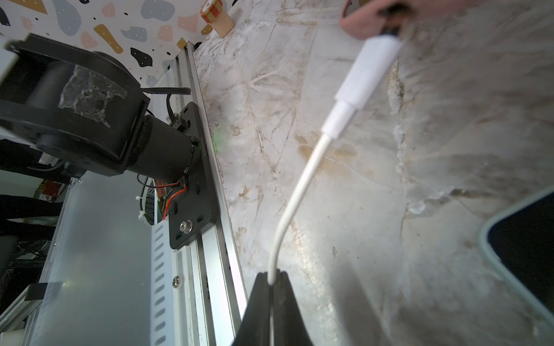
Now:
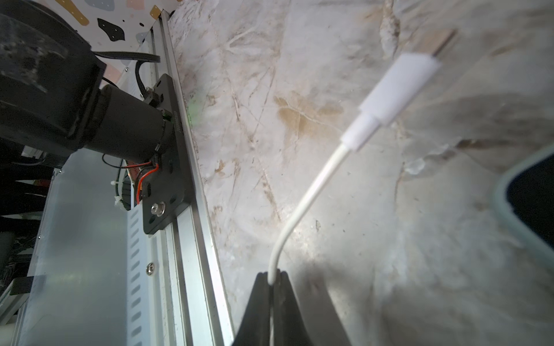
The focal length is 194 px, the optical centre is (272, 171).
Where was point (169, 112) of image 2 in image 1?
[196, 138]
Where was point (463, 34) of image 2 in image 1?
[454, 103]
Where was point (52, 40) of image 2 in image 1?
[115, 83]
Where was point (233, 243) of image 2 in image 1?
[256, 262]
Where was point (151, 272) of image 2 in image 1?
[176, 285]
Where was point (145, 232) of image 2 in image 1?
[172, 247]
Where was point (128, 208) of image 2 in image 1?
[152, 223]
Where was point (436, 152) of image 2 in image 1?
[434, 197]
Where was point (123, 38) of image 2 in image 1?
[151, 64]
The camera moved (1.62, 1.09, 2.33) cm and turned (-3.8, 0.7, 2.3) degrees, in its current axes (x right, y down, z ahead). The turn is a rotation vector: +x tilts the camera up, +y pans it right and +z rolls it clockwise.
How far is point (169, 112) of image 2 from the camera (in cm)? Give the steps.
Same point in image 1: (196, 138)
Lens distortion: small
Corrected for the turn = (196, 138) rotated by (3.8, -0.7, -2.3) degrees = (191, 128)
Disparity in x = 191 − 169 = 22 px
Pixels from centre = 191 − 272 = -81 px
Depth = (focal length × move right − pixels from centre × move ahead) / disparity = (194 × 1.62 − (-81) × 2.33) / 22 = (314.28 − (-188.73)) / 22 = 503.01 / 22 = 22.9 cm
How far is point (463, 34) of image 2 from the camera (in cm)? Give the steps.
Same point in image 1: (454, 103)
Lens distortion: small, but non-square pixels can throw off triangulation
Depth by eye ≈ 9.5 cm
